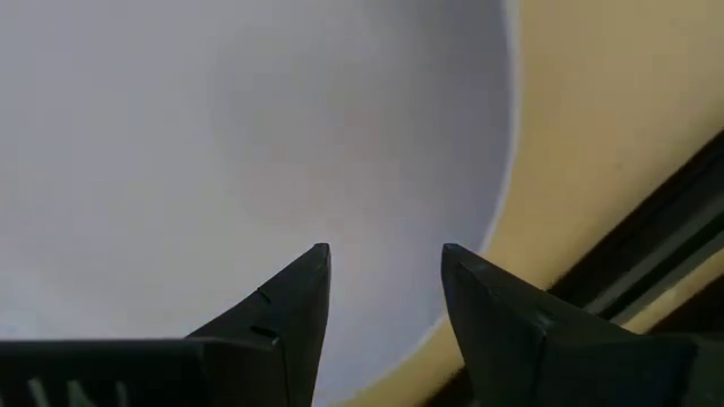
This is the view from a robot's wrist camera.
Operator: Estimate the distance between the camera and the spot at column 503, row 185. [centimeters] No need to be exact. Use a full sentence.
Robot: The photo places the spot at column 503, row 185 at a depth of 15 centimeters.
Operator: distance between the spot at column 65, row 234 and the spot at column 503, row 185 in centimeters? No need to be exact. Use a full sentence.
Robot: The 3D distance between the spot at column 65, row 234 and the spot at column 503, row 185 comes to 19 centimeters.
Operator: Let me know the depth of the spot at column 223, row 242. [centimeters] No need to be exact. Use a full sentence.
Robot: From the viewpoint of this photo, the spot at column 223, row 242 is 17 centimeters away.
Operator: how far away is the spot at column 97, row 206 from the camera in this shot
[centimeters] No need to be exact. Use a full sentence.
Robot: Along the camera's viewing axis, the spot at column 97, row 206 is 16 centimeters out.
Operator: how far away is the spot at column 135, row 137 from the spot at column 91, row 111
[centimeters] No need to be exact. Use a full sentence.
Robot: The spot at column 91, row 111 and the spot at column 135, row 137 sit about 2 centimeters from each other.
